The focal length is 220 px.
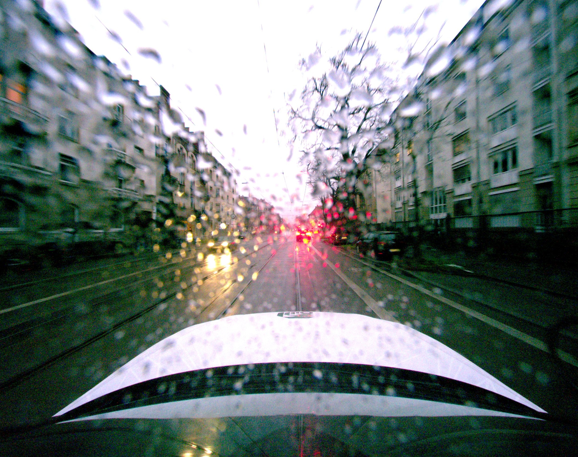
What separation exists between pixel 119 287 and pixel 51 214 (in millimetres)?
15378

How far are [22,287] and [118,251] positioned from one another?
9.19 m

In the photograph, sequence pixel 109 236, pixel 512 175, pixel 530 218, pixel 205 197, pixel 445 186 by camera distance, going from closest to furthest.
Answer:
1. pixel 530 218
2. pixel 512 175
3. pixel 109 236
4. pixel 445 186
5. pixel 205 197

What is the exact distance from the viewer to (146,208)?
2506 cm

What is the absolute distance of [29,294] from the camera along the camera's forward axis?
5.91 meters

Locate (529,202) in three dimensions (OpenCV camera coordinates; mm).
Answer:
(15256, -1652, 13732)

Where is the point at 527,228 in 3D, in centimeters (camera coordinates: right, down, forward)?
(936, 2, 848)

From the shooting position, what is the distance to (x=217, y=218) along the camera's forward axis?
47202 mm

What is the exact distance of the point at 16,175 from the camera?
44.0 ft

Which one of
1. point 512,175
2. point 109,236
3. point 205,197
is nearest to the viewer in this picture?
point 512,175

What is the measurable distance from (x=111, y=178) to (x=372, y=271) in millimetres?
26764

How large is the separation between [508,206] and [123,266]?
23954mm

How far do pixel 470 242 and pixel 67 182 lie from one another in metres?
29.8

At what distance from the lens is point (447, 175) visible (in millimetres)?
21011

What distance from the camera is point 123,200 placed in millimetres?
20253

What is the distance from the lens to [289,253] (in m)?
14.3

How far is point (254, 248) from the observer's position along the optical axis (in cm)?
1865

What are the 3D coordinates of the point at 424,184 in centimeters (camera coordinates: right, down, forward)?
(1521, -489, 2442)

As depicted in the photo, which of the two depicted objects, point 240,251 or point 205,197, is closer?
point 240,251

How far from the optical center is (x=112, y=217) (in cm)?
2127

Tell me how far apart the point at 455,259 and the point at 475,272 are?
2.78 metres

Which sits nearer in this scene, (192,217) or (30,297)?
(30,297)

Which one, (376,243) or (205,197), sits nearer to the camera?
(376,243)
